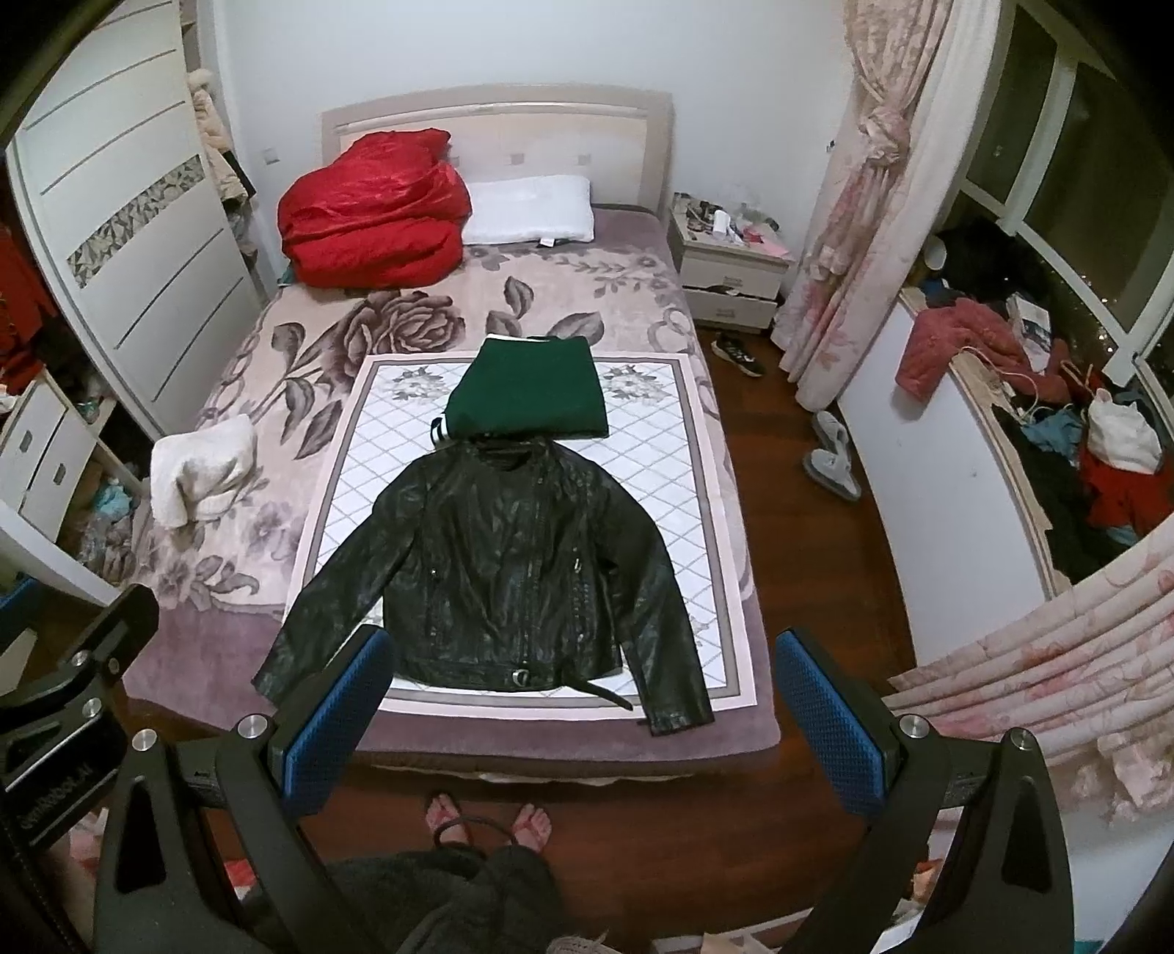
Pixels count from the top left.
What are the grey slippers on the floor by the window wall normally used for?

Wearing on the feet indoors

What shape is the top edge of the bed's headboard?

The top edge is a gentle, shallow arch.

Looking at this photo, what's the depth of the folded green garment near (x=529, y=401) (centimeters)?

around 90 cm

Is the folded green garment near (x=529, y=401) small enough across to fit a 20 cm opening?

no

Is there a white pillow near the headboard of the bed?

Yes, a white pillow lies against the headboard.

